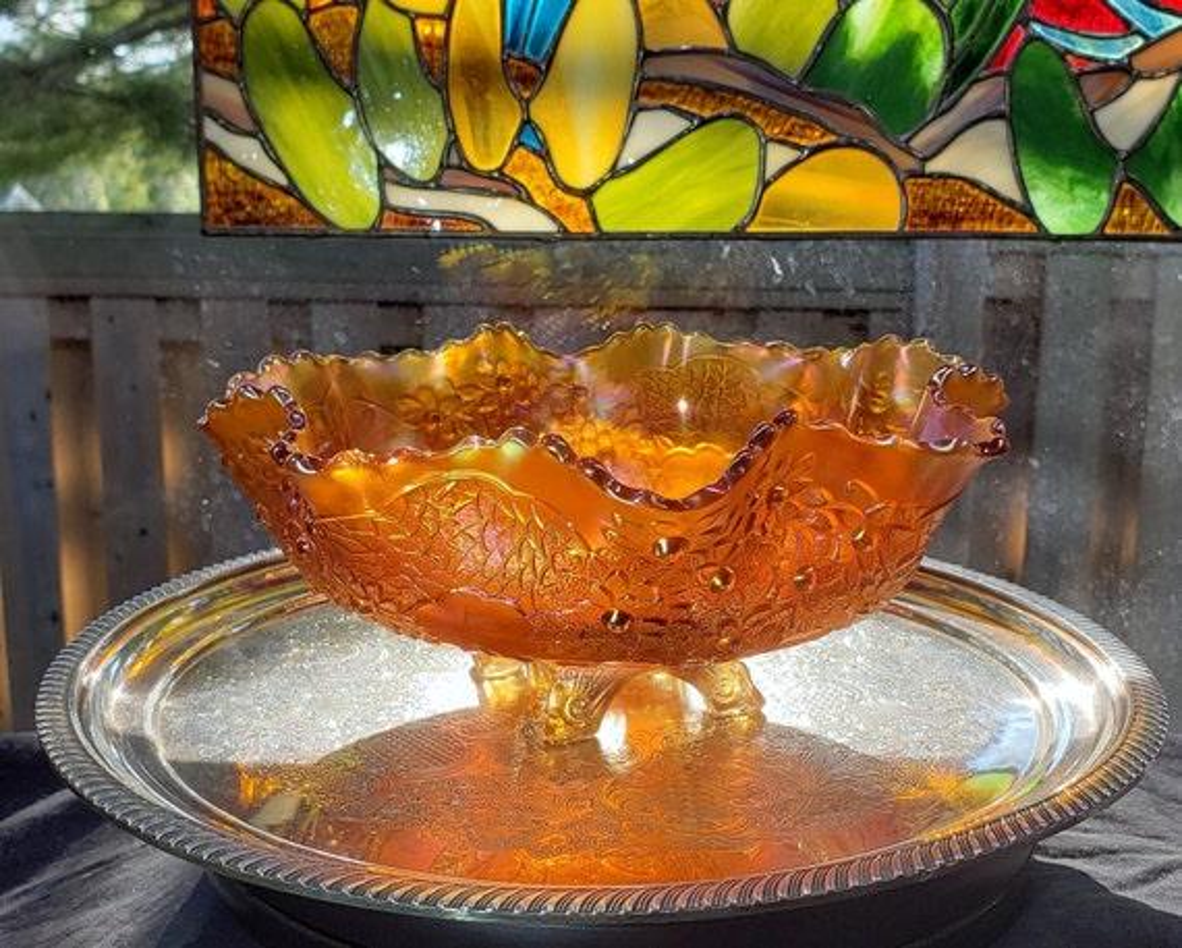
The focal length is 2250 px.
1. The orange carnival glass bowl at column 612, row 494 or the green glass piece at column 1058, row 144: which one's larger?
the orange carnival glass bowl
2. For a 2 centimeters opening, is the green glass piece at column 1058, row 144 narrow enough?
no
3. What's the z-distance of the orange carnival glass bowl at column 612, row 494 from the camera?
approx. 63.8 centimeters
